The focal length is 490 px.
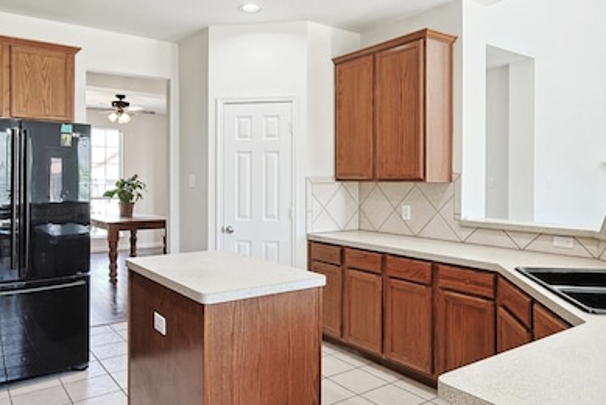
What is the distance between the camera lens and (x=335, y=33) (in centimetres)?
420

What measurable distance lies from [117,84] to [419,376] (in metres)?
4.54

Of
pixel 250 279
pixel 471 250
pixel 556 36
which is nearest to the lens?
pixel 250 279

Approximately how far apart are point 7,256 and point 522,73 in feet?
15.9

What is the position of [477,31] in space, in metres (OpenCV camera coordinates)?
(1.29, -1.28, 3.67)

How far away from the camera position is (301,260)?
4.02 metres

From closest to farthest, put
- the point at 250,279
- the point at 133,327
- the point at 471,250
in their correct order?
the point at 250,279 → the point at 133,327 → the point at 471,250

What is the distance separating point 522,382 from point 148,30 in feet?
13.1

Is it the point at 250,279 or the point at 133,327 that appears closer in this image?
the point at 250,279

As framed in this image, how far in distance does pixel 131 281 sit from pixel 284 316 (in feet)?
3.08

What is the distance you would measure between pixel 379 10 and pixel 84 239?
2743 mm

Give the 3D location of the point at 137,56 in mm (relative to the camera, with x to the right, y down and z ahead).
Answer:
(-1517, -1335, 4313)

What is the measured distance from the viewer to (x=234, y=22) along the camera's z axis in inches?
156

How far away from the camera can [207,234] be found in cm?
409

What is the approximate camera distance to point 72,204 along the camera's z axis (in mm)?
3128

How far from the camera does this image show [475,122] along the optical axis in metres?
3.70

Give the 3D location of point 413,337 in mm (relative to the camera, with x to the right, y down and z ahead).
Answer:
(699, 858, 3205)

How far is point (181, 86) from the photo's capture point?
14.7ft

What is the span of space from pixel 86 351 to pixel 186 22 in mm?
2629

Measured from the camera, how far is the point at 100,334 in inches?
161

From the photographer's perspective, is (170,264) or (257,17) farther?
(257,17)

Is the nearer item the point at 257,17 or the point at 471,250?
the point at 471,250

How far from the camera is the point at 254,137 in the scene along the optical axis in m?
4.05
